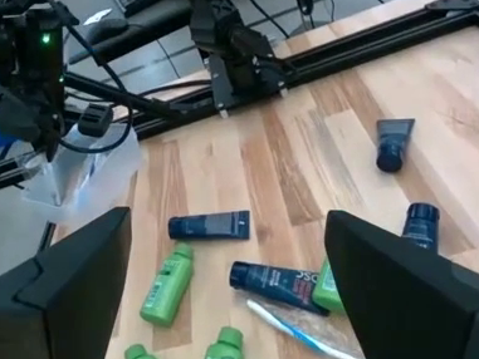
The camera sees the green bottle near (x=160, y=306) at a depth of 44.6 centimeters.
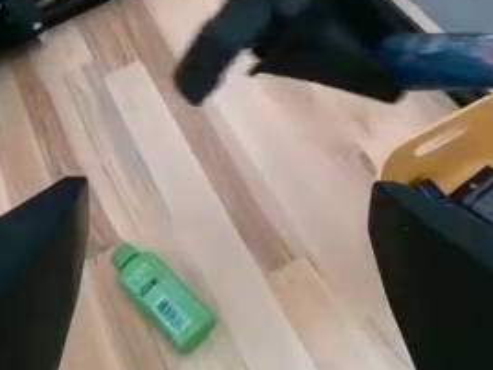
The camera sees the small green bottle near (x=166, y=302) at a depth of 45.5 centimeters.
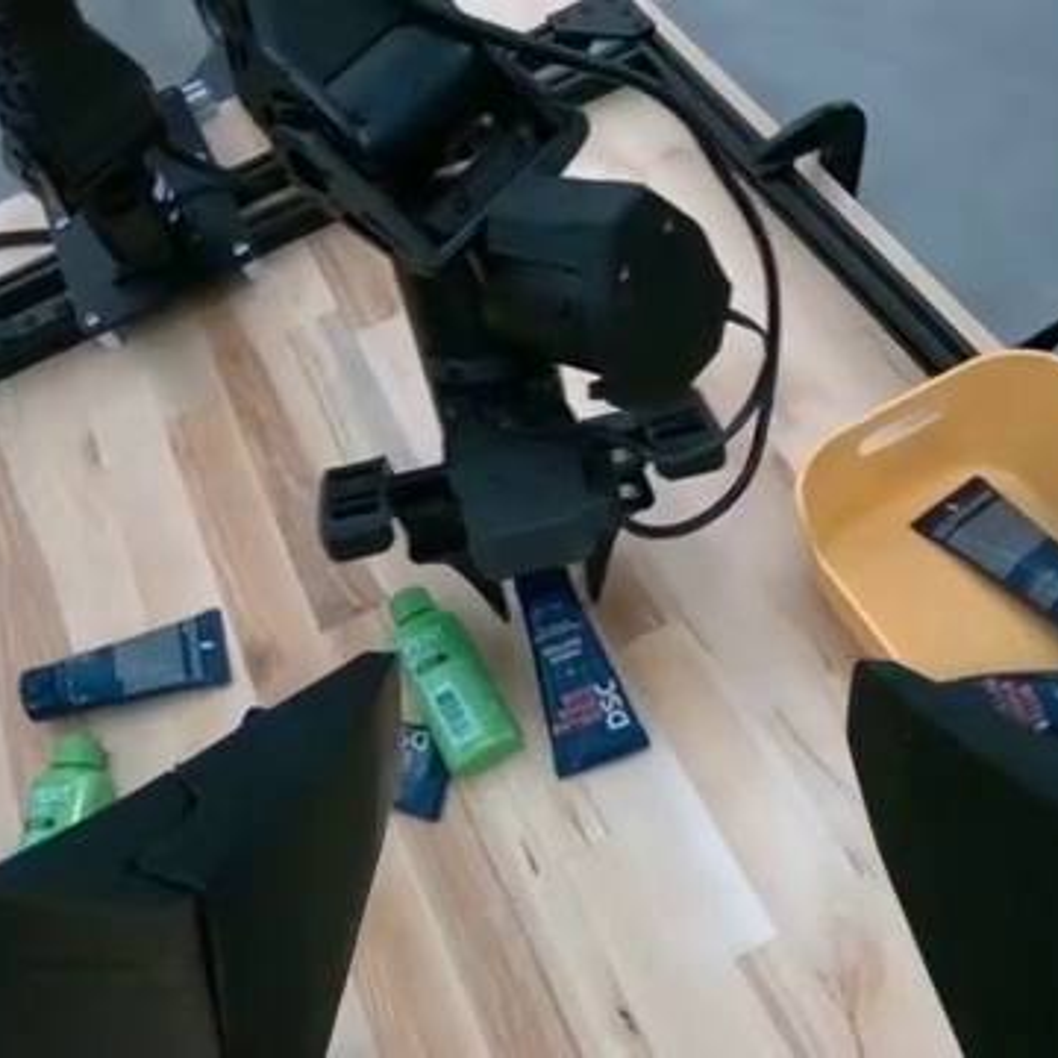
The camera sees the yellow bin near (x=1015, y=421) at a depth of 45.8 centimeters.
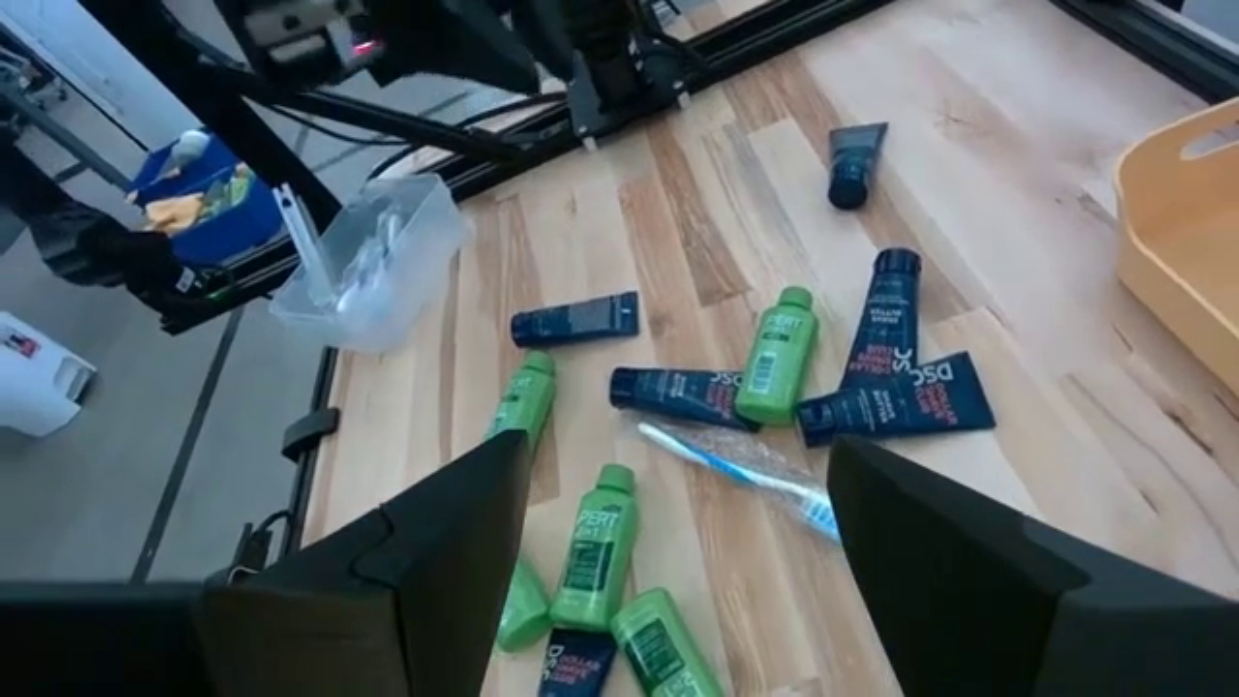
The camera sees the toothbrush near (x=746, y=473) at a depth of 38.6 centimeters.
